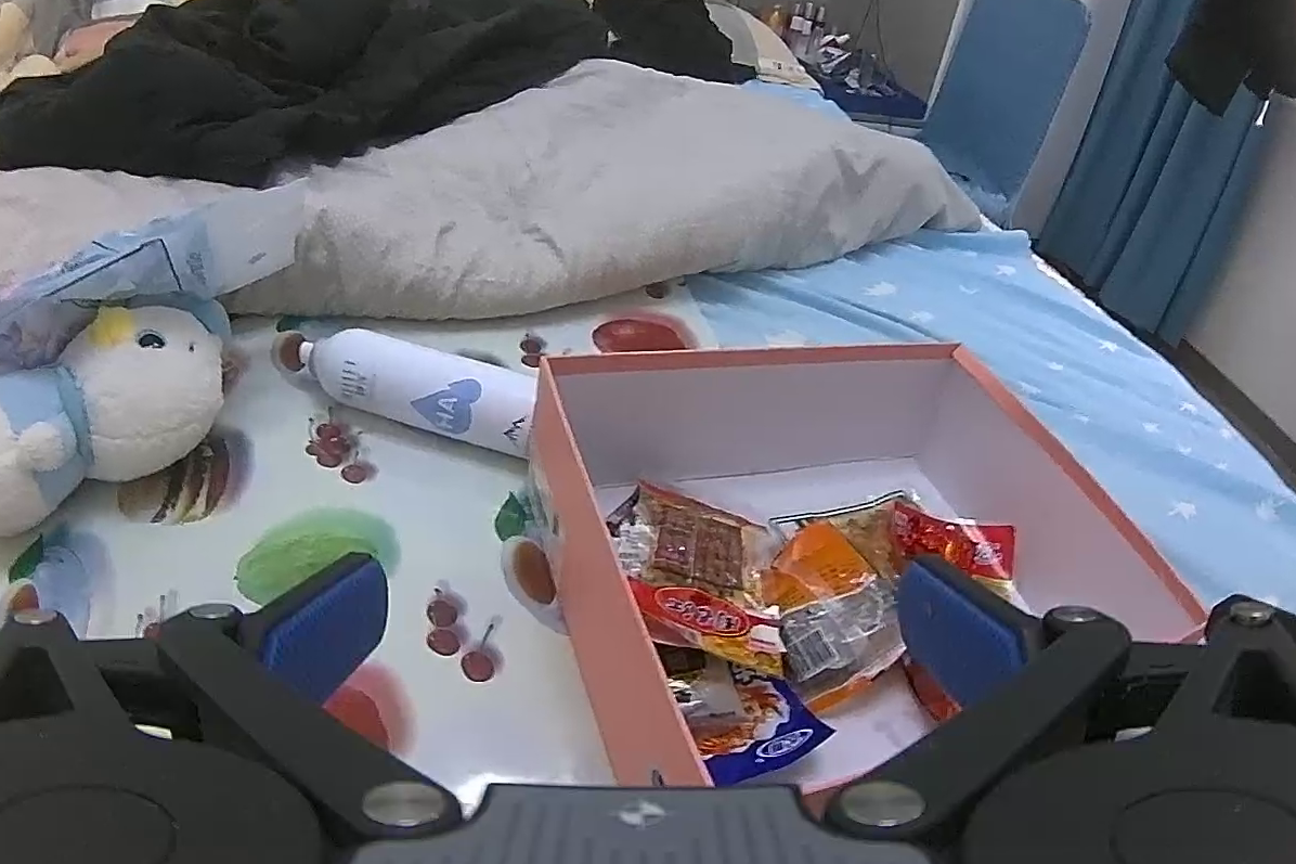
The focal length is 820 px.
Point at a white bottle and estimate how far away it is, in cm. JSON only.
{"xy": [420, 399], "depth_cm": 56.6}
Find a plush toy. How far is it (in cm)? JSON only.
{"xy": [95, 420], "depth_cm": 43.2}
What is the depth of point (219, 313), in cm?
56.8
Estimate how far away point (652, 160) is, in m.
0.85
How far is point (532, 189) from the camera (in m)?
0.78
